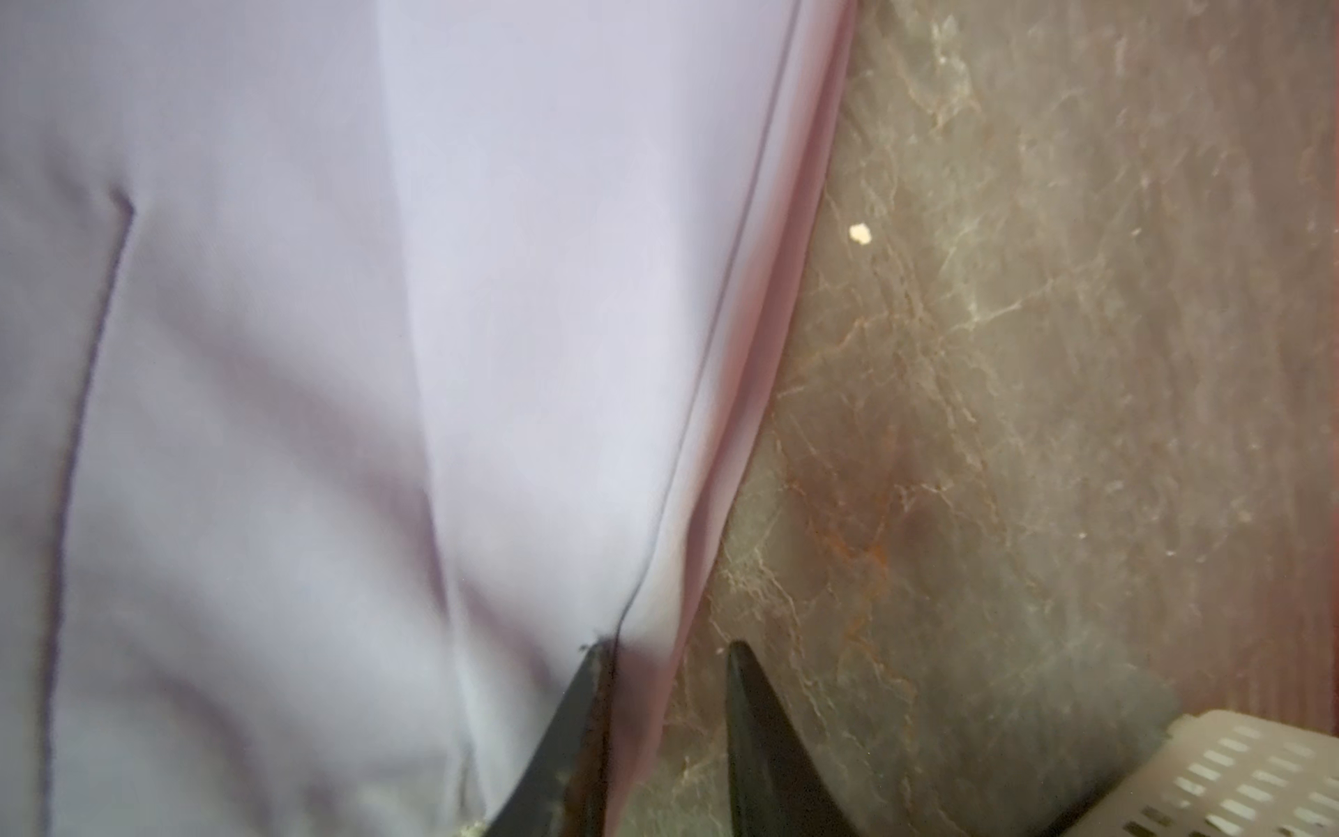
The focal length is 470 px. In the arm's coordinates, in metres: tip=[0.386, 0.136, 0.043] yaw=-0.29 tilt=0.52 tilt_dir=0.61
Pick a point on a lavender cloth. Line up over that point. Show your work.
Lavender cloth: at (402, 254)
Where the gripper would land: (625, 622)
Error right in the picture ≈ -0.046 m
Error up in the picture ≈ 0.077 m
Picture right, in the arm's axes = (cos(yaw), sin(yaw)) = (cos(-0.29), sin(-0.29)) = (0.958, -0.286)
Picture up, in the arm's axes = (-sin(yaw), cos(yaw)) = (0.286, 0.958)
Move = error right × picture right + error up × picture up = -0.046 × (0.958, -0.286) + 0.077 × (0.286, 0.958) = (-0.022, 0.087) m
New position = tip + move = (0.386, 0.136) + (-0.022, 0.087) = (0.364, 0.223) m
Length of the move = √((-0.022)² + 0.087²) = 0.090 m
Lined up already (within 0.02 m)? 0.090 ≥ 0.02, so no
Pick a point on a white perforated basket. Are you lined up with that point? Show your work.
White perforated basket: at (1220, 759)
Where the gripper would land: (625, 622)
Error right in the picture ≈ 0.246 m
Error up in the picture ≈ -0.091 m
Picture right, in the arm's axes = (cos(yaw), sin(yaw)) = (cos(-0.29), sin(-0.29)) = (0.958, -0.286)
Picture up, in the arm's axes = (-sin(yaw), cos(yaw)) = (0.286, 0.958)
Move = error right × picture right + error up × picture up = 0.246 × (0.958, -0.286) + (-0.091) × (0.286, 0.958) = (0.210, -0.158) m
New position = tip + move = (0.386, 0.136) + (0.210, -0.158) = (0.596, -0.022) m
Length of the move = √(0.210² + (-0.158)²) = 0.263 m
Lined up (within 0.02 m)? 0.263 ≥ 0.02, so no
